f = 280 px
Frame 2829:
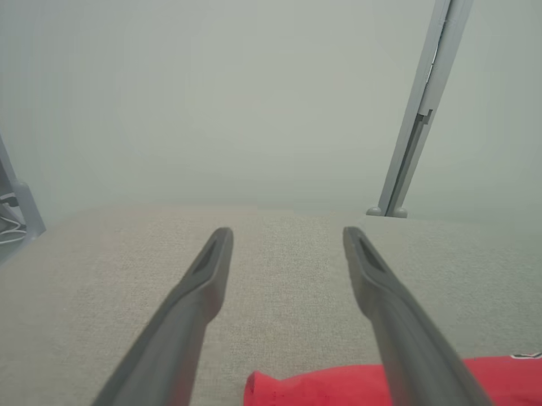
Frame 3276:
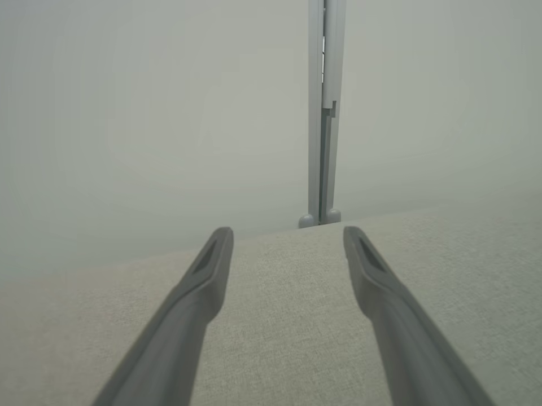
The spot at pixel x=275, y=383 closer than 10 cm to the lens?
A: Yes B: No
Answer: B
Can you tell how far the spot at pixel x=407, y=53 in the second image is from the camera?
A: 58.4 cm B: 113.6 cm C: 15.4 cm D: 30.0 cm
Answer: A
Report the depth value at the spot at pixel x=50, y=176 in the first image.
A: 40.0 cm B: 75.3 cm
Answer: B
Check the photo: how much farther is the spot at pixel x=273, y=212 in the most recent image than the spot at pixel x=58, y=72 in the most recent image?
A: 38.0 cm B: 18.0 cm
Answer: B
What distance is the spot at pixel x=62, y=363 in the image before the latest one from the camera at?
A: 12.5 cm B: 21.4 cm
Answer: B
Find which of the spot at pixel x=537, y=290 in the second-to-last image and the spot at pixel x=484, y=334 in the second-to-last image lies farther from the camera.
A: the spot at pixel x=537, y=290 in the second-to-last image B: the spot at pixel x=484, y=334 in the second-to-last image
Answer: A
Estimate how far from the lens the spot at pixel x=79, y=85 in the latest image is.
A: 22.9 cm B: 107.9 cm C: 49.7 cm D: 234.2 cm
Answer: C
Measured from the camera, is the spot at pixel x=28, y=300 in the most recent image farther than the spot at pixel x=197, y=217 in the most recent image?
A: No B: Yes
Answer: A
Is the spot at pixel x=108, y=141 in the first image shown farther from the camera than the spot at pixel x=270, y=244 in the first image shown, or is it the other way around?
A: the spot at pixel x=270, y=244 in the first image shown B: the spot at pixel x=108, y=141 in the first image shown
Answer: B
